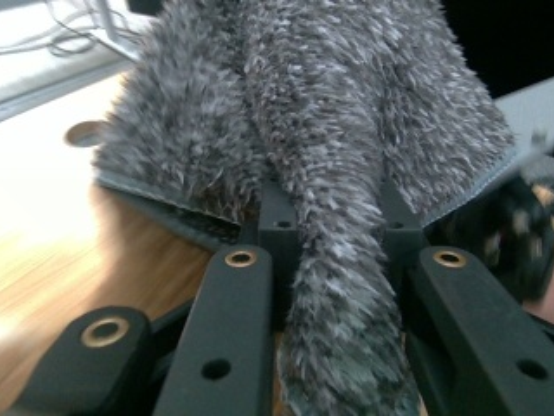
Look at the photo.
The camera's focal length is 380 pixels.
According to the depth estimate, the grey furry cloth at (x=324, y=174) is 0.091 meters from the camera.
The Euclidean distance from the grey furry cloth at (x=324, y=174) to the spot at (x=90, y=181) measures 0.337 meters.
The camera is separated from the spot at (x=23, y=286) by 0.292 meters.
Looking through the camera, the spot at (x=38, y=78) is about 1.668 meters away.
